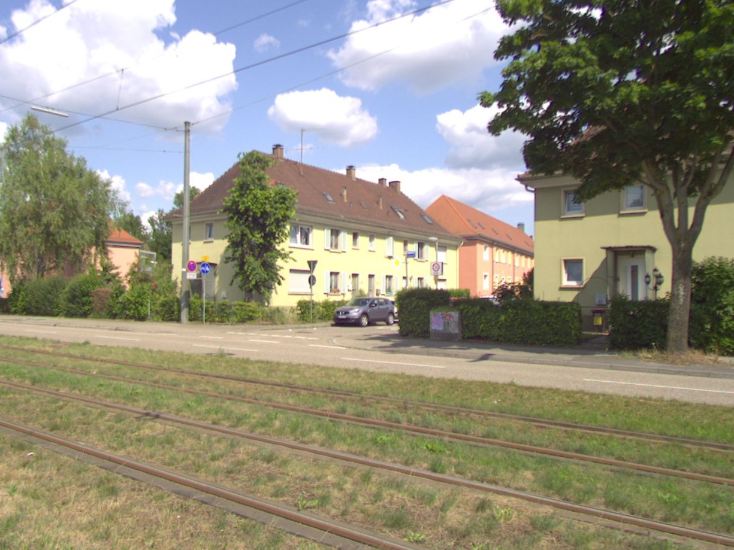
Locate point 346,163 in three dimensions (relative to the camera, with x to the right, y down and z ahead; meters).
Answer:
(-1.72, -8.77, 48.41)

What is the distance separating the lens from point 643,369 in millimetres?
13422

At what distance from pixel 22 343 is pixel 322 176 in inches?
1171

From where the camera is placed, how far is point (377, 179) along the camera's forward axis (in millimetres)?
52296

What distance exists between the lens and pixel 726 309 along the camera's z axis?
17.5 meters

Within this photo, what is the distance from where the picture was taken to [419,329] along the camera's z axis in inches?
908

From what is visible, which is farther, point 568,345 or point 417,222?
point 417,222

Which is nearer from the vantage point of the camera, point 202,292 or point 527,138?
point 527,138

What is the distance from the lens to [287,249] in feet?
105

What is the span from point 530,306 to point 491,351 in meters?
4.04

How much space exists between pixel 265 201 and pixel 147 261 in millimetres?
12629

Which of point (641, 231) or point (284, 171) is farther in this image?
point (284, 171)

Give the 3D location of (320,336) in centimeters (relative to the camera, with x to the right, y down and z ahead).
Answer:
(-178, 223, 2230)

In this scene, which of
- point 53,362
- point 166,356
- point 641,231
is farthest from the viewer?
point 641,231

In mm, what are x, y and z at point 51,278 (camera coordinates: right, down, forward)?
(-22711, 244, 40692)

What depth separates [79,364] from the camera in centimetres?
1152

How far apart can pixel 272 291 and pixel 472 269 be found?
29315mm

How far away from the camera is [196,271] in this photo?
98.2 feet

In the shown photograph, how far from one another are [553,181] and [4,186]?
40410 millimetres

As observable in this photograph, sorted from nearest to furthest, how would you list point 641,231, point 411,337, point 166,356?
point 166,356 < point 411,337 < point 641,231

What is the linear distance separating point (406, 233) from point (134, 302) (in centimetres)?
2181

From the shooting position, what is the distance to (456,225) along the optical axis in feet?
199

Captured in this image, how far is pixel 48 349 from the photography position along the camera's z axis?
1399 cm
